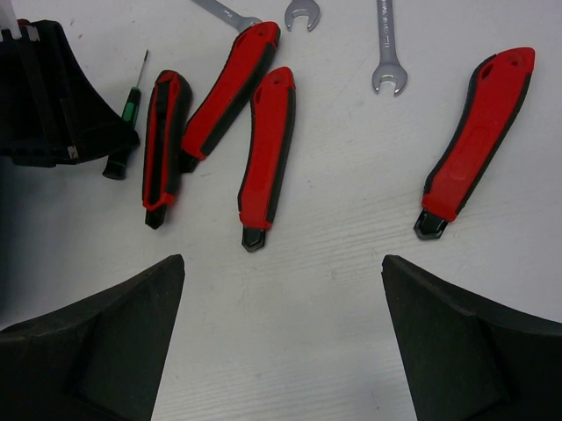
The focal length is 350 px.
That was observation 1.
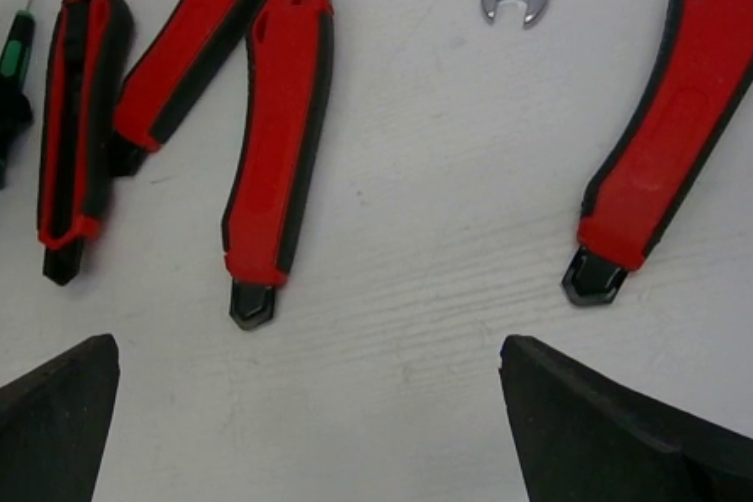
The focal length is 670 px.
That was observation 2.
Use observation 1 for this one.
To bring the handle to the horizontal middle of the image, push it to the left.
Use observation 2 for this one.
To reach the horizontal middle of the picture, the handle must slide left.
